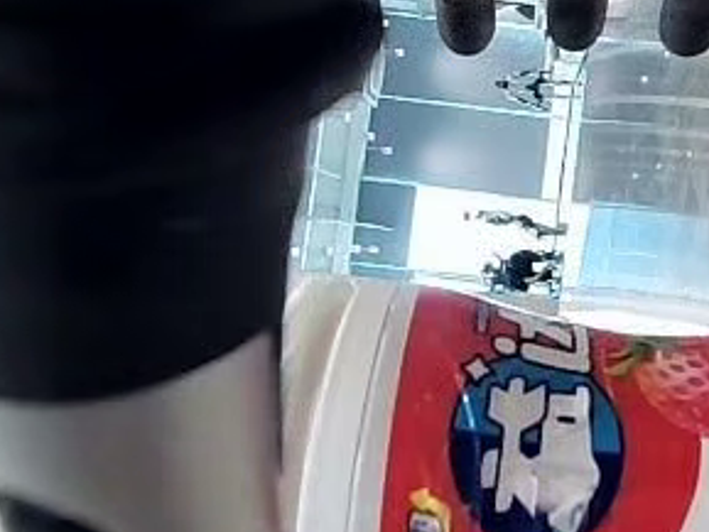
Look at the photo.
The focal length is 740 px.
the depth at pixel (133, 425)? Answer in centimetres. ~6.3 cm
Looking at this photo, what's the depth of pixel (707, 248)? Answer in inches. ~8.2 in
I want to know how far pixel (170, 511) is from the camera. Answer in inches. ~2.7 in
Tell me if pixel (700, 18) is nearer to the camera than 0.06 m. no
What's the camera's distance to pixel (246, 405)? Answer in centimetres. ~6.8 cm
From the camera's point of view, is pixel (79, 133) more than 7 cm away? no
